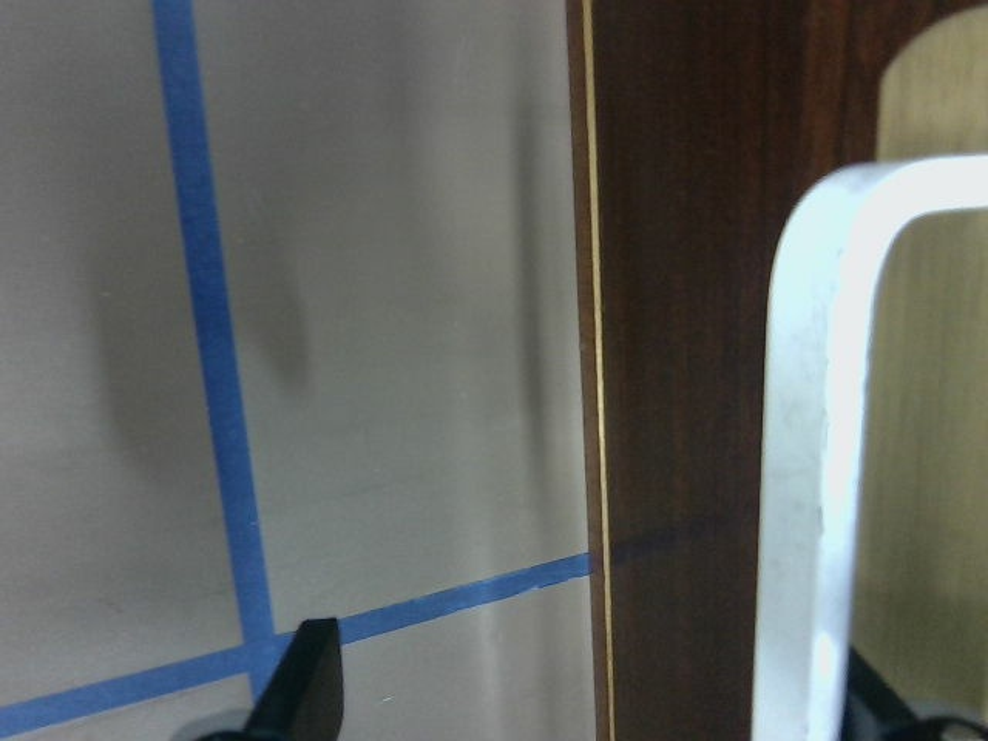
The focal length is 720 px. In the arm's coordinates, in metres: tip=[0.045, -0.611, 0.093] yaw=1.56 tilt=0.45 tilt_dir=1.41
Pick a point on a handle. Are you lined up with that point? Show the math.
Handle: at (812, 462)
Spot straight below the gripper: (413, 497)
Error right in the image: about 0.033 m
Error up in the image: about 0.044 m
Image right, in the arm's axes = (cos(yaw), sin(yaw)) = (cos(1.56), sin(1.56)) = (0.011, 1.000)
Image up, in the arm's axes = (-sin(yaw), cos(yaw)) = (-1.000, 0.011)
Move = error right * image right + error up * image up = 0.033 * (0.011, 1.000) + 0.044 * (-1.000, 0.011) = (-0.044, 0.033) m
Target = tip + move = (0.045, -0.611) + (-0.044, 0.033) = (0.001, -0.578) m
Length of the move = sqrt((-0.044)^2 + 0.033^2) = 0.055 m
Lined up (within 0.02 m)? 0.055 >= 0.02, so no
